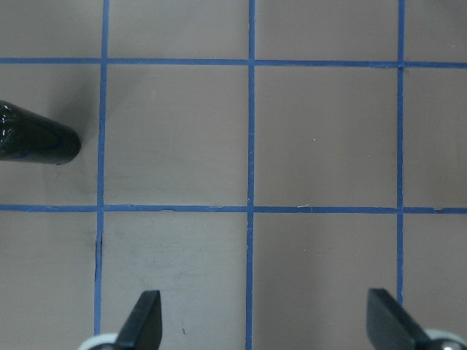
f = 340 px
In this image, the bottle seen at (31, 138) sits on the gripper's left.
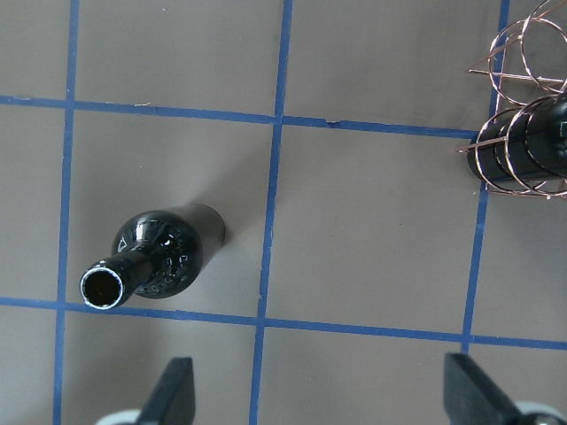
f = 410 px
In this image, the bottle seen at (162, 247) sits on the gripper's left.
